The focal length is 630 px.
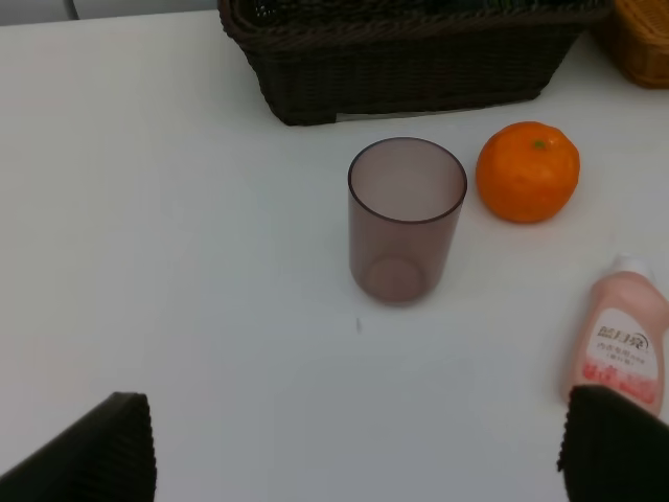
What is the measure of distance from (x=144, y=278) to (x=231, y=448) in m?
0.142

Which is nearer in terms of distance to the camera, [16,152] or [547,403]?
[547,403]

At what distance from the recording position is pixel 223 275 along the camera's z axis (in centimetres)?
45.3

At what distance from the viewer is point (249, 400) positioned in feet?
1.294

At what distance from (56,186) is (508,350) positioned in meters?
0.362

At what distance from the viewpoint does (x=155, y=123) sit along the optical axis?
554mm

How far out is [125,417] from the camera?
100mm

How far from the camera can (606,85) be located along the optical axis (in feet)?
1.969

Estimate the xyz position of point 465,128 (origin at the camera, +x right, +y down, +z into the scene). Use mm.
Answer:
(116, -104, 557)

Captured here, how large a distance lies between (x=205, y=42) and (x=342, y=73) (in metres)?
0.201

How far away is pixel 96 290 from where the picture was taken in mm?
443

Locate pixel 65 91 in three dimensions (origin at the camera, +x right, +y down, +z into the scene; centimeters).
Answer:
(-24.1, -14.0, 57.8)

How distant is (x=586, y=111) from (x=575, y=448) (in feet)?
1.729

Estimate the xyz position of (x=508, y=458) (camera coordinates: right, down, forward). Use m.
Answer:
(0.103, 0.124, 0.375)

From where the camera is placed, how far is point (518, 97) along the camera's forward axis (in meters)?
0.559

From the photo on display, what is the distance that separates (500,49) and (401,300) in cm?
21.6

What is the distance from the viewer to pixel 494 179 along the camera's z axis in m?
0.470

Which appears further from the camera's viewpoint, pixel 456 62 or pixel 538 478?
pixel 456 62

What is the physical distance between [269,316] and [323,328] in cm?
3.8

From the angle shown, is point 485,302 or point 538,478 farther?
point 485,302

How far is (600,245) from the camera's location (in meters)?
0.479
